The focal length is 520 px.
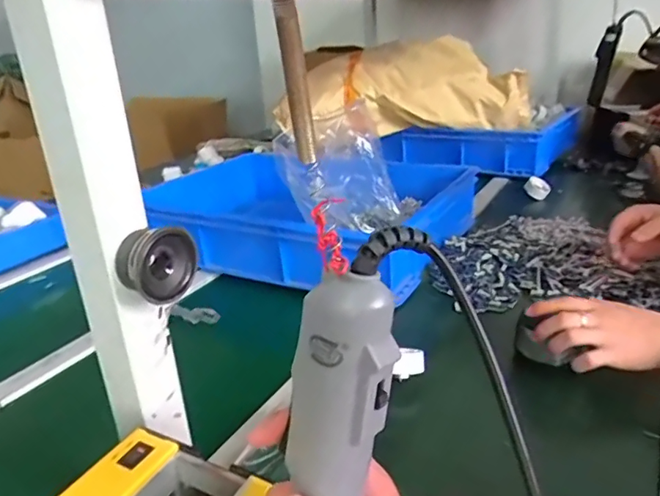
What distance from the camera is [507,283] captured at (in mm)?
830

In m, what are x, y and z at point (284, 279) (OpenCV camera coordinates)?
(-0.075, 0.052, 0.870)

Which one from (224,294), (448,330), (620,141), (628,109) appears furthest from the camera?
(628,109)

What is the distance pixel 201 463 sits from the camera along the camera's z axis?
347 millimetres

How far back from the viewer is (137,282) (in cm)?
34.7

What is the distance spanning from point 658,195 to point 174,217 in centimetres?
98.5

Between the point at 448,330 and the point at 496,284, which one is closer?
the point at 448,330

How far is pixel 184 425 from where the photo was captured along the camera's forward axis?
436 millimetres

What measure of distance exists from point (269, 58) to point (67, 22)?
2380 millimetres

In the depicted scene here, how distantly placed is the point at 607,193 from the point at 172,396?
119.8 cm

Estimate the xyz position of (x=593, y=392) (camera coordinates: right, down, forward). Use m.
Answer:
(0.293, 0.161, 0.577)

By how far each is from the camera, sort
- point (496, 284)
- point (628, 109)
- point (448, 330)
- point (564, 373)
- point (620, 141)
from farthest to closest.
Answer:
point (628, 109) > point (620, 141) > point (496, 284) > point (448, 330) > point (564, 373)

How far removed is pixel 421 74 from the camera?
132.0 centimetres

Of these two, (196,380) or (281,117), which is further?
(281,117)

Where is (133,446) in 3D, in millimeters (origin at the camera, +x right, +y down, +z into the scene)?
(-134, 135, 354)

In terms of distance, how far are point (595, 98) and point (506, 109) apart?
0.57 meters

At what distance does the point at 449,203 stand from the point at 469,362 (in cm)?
43.0

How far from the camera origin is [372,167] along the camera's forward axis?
862mm

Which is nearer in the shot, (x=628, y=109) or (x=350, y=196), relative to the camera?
(x=350, y=196)

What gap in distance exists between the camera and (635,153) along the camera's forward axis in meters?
1.28

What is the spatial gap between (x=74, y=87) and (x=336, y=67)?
115.5 cm

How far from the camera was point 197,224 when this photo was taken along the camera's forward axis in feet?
3.03

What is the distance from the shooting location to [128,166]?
35.6 centimetres
